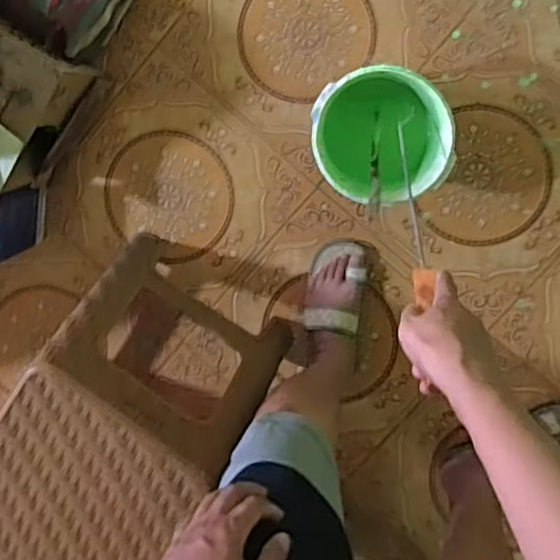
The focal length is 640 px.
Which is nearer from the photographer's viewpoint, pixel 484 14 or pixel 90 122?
pixel 484 14

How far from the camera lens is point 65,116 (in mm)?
1060

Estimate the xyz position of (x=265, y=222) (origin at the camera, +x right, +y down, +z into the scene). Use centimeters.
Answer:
(-2.9, -11.6, 119.5)

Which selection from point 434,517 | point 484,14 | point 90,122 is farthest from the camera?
point 434,517

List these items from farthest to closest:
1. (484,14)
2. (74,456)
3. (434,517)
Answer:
(434,517), (484,14), (74,456)

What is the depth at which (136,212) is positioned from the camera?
3.977 ft

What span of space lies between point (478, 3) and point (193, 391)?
89.2 cm

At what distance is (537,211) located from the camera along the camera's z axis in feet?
3.754

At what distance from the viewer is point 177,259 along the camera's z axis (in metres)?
1.225

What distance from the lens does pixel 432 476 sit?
1.284m

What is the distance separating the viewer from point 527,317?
3.926 feet

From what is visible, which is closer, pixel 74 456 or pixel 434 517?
pixel 74 456

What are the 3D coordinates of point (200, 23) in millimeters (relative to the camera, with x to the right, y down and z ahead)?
(-148, -475, 1101)

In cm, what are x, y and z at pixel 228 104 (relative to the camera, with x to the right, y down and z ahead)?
(-9.5, -32.7, 113.6)

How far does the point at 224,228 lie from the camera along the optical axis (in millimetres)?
1208

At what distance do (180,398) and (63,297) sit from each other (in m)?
0.299

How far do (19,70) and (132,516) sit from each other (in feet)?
2.142

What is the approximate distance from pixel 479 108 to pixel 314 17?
1.099 feet

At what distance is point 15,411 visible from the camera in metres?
0.828

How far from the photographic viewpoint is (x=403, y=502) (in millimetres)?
1323

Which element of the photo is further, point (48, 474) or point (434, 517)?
point (434, 517)

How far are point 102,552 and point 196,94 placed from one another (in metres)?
0.714

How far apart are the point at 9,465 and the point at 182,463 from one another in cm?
21.7
